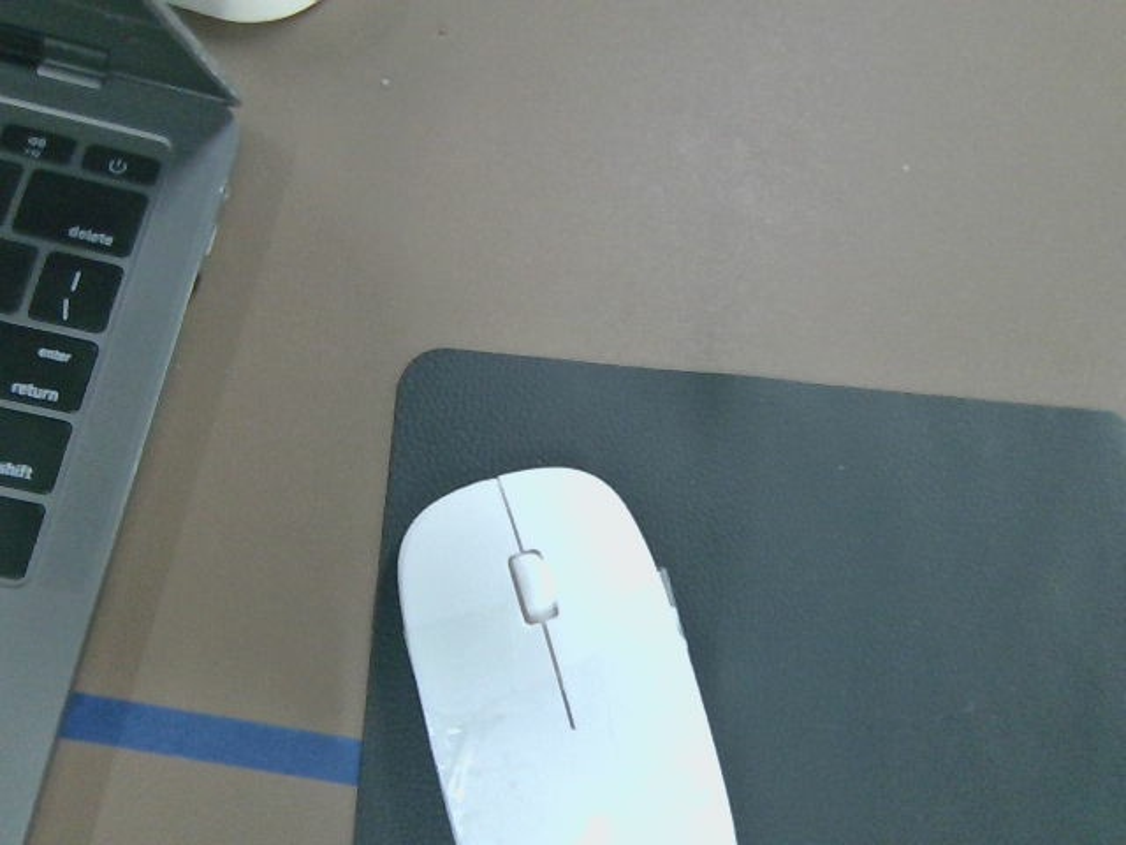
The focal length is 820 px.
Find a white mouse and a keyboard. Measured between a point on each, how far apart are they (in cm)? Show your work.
White mouse: at (569, 731), depth ~ 16.4 cm
Keyboard: at (76, 198), depth ~ 18.4 cm
Difference in the image plane ~ 15.8 cm
Depth difference = 18.4 - 16.4 = 2.0 cm
Total distance = sqrt(difference in the image plane**2 + depth difference**2) = sqrt(15.8**2 + 2.0**2) = 15.9 cm
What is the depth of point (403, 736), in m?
0.183
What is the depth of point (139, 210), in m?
0.186
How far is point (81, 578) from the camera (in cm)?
17.2
